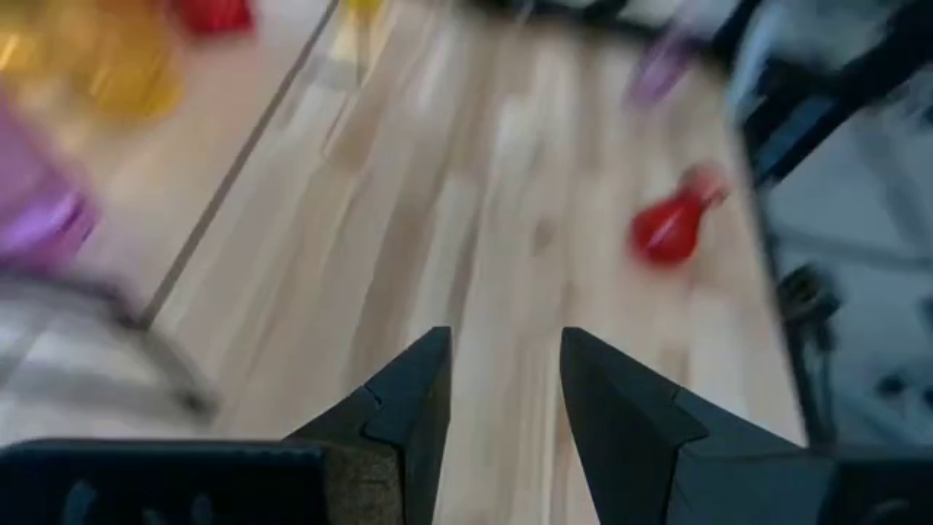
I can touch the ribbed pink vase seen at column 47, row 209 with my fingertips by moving 20.7 centimeters left, 0.6 centimeters up and 11.6 centimeters forward.
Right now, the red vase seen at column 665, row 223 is 39.2 centimeters from the gripper tips.
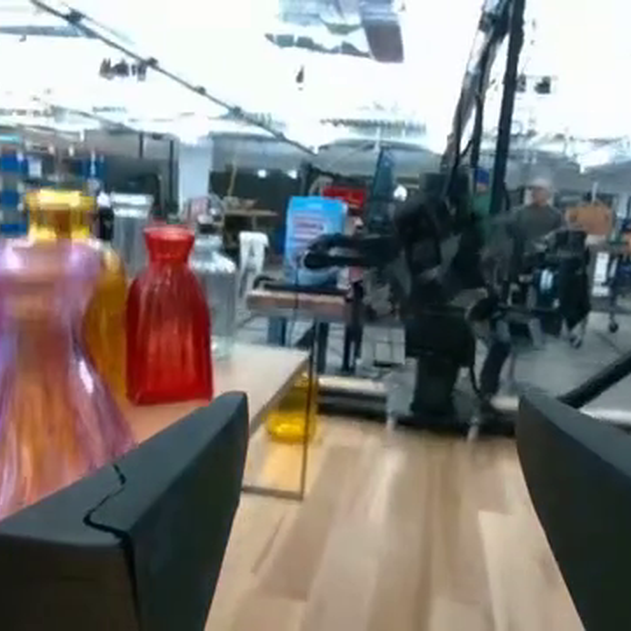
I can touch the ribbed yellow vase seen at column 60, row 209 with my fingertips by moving 14.2 centimeters left, 1.4 centimeters up and 17.1 centimeters forward.
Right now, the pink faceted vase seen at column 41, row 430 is 10.8 centimeters from the gripper tips.
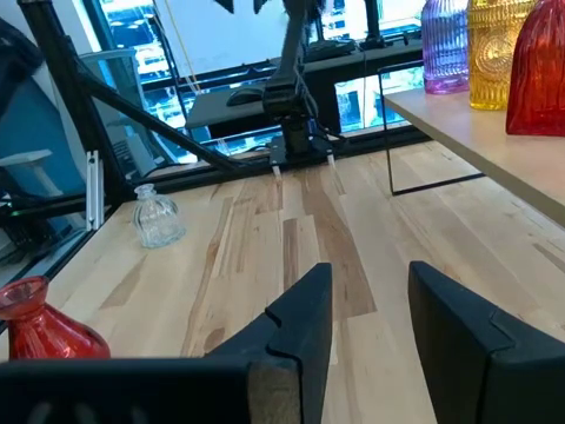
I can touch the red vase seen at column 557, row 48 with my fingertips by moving 13.3 centimeters right, 6.9 centimeters up and 17.3 centimeters forward.
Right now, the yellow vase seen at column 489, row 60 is 31.0 centimeters from the gripper tips.
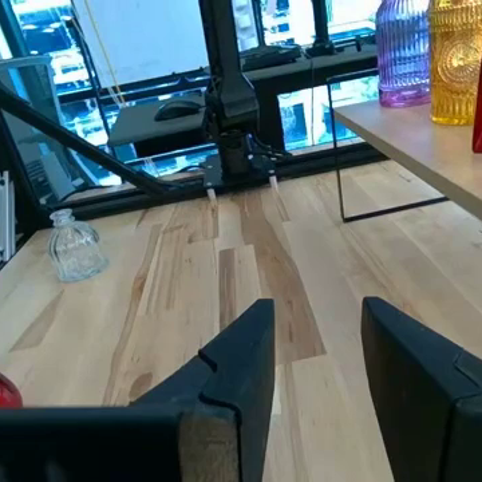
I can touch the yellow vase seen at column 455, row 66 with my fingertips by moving 12.9 centimeters right, 6.6 centimeters up and 27.4 centimeters forward.
